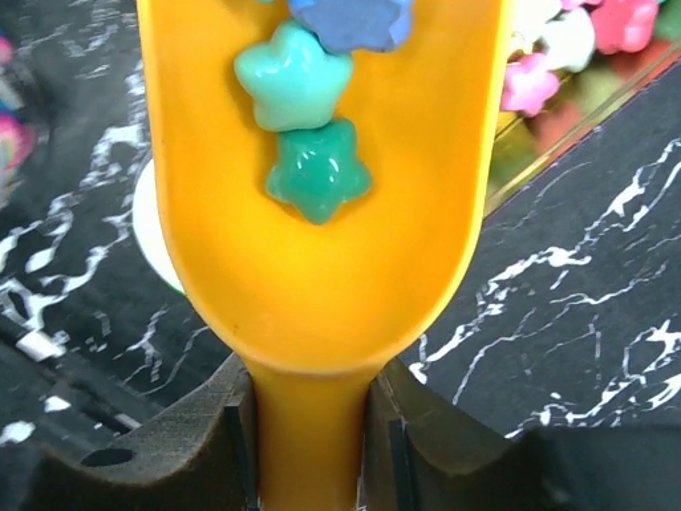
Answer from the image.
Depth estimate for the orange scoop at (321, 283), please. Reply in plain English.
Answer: In this image, the depth of the orange scoop at (321, 283) is roughly 120 millimeters.
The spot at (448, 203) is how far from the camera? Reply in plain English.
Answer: The photo places the spot at (448, 203) at a depth of 110 millimeters.
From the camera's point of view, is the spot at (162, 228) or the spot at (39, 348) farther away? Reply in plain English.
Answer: In terms of distance to the camera, between the spot at (39, 348) and the spot at (162, 228) the larger belongs to the spot at (39, 348).
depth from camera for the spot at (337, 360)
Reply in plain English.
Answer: The depth of the spot at (337, 360) is 108 millimeters.
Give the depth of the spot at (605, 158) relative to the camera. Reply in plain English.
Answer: Along the camera's viewing axis, the spot at (605, 158) is 260 millimeters out.
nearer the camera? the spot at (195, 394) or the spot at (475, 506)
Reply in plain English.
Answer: In the depth comparison of the spot at (195, 394) and the spot at (475, 506), the closer one is the spot at (475, 506).
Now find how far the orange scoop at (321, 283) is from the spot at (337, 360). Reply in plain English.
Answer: Measured point to point, the spot at (337, 360) and the orange scoop at (321, 283) are 19 millimeters apart.
